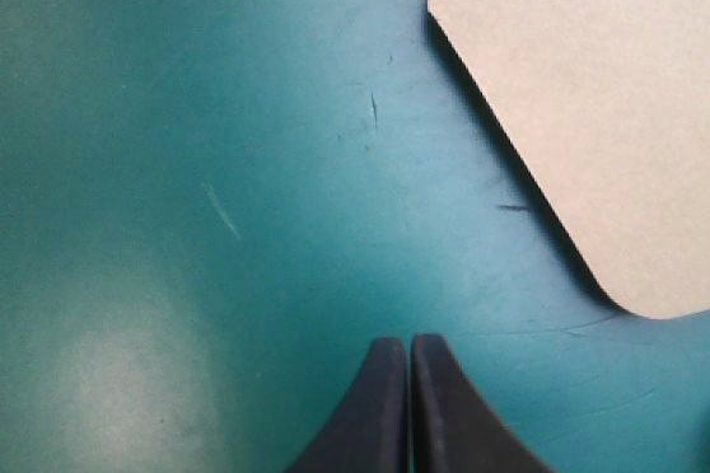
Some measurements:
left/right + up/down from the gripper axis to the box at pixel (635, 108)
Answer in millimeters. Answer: 68 to the right; 36 up
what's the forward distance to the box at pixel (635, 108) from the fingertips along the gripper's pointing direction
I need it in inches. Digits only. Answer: 3.3
